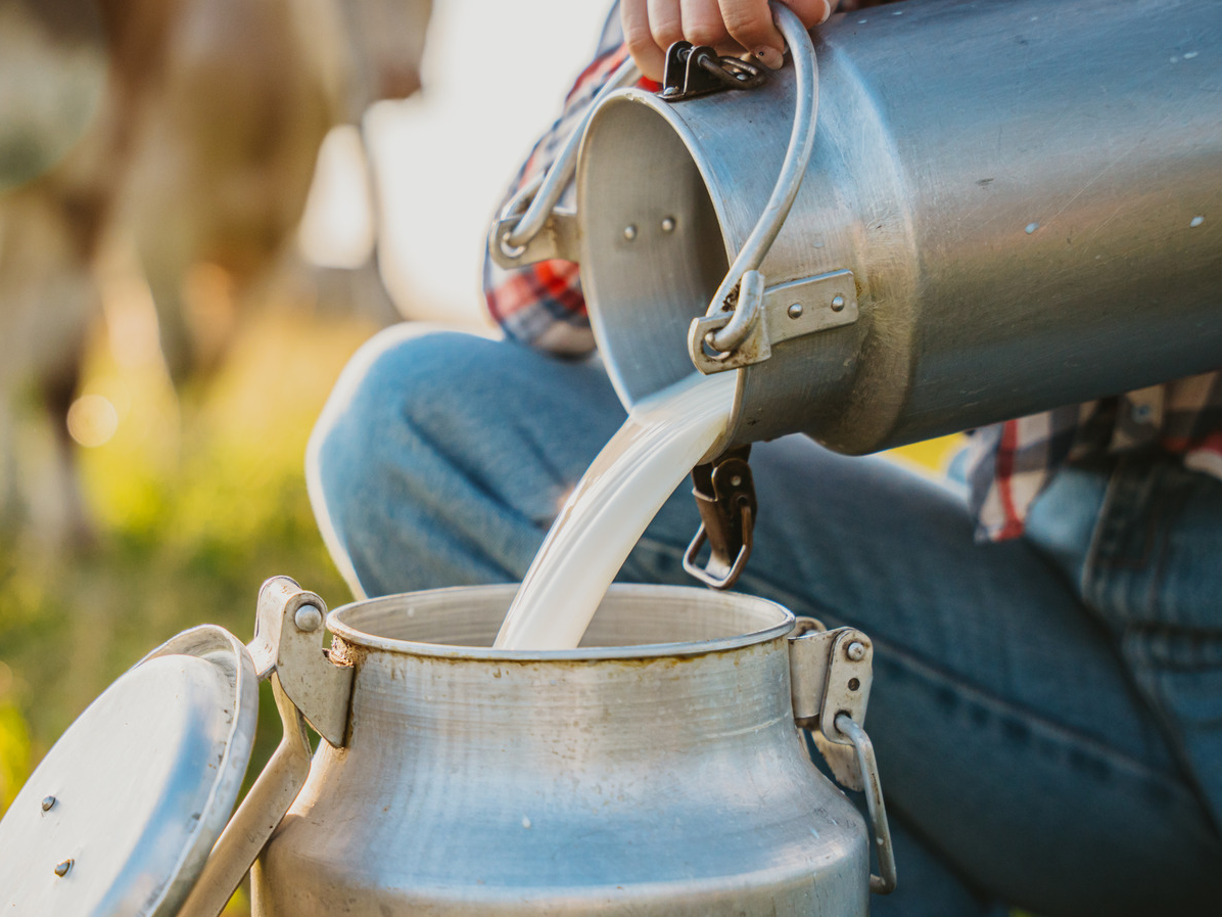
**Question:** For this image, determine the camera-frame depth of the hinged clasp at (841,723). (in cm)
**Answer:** 82.5cm

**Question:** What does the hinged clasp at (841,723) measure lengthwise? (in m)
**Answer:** 0.112m

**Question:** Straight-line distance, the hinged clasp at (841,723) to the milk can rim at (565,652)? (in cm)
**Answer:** 12.6cm

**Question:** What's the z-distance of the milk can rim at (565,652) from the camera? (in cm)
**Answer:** 77.1cm

